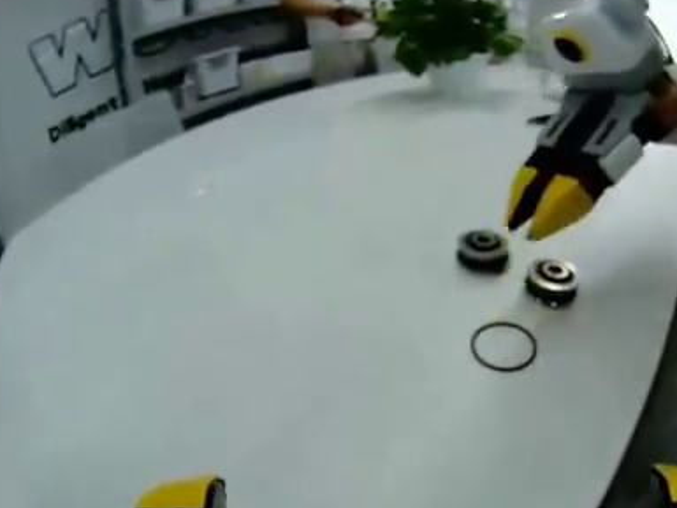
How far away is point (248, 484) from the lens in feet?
0.57

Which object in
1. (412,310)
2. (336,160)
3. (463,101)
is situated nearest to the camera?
(412,310)

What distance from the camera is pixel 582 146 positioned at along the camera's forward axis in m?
0.21

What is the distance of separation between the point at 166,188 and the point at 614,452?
69.0 cm

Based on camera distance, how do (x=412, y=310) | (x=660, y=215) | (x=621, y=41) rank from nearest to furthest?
(x=621, y=41)
(x=412, y=310)
(x=660, y=215)

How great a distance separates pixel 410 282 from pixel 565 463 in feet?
0.58

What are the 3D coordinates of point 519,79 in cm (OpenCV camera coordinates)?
(63.0, -68.6, 118.6)

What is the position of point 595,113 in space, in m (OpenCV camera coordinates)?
(0.173, -0.110, 0.208)

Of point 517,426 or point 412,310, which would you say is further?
point 412,310

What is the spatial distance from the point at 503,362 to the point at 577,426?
0.206 feet

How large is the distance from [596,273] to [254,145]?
636 mm

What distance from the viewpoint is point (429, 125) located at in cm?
66.0

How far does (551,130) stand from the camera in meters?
0.24

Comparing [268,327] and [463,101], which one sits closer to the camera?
[268,327]

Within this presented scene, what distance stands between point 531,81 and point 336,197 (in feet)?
3.76

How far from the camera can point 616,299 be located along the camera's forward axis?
0.23m

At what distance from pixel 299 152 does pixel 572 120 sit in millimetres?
465

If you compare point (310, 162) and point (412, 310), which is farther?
point (310, 162)

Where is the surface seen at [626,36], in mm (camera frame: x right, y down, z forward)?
(163, -148, 152)

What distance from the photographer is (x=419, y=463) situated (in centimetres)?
16.8

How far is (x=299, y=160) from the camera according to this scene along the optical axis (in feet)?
1.90

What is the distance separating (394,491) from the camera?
0.517ft

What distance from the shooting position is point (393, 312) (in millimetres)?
266
